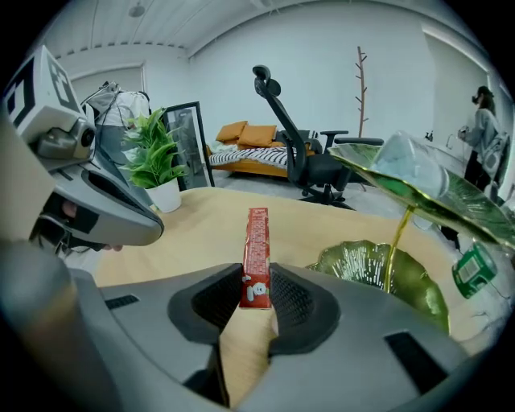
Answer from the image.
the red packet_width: 26 millimeters.
